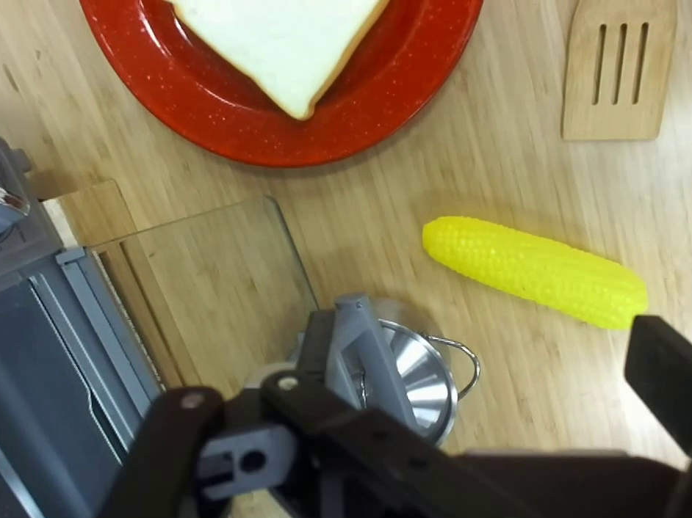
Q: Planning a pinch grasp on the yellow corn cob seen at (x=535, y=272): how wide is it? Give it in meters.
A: Approximately 0.043 m
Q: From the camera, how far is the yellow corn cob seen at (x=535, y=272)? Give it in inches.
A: Approximately 13.8 in
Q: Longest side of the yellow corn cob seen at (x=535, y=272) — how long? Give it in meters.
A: Approximately 0.153 m
